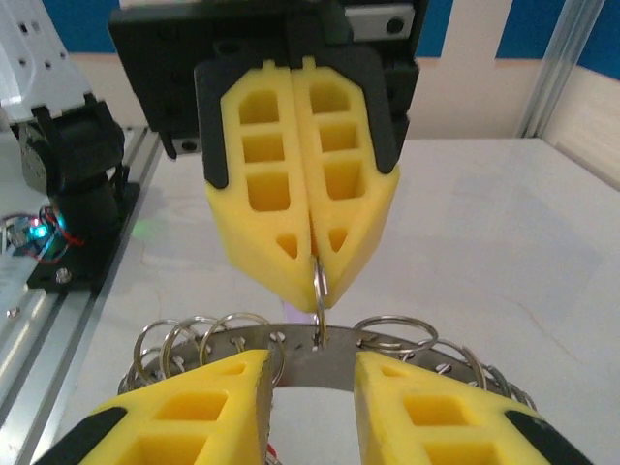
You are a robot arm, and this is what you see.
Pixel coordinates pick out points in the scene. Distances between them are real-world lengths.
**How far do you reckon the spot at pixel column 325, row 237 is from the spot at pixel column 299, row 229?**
7 mm.

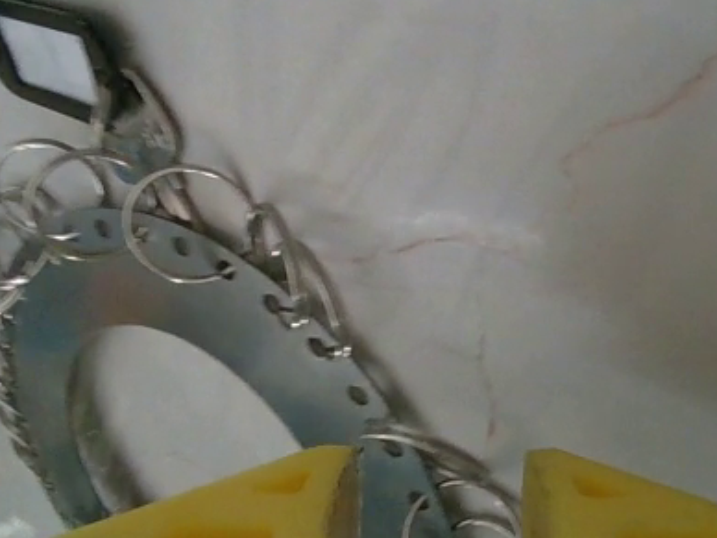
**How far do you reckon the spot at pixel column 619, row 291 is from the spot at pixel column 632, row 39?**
34 mm.

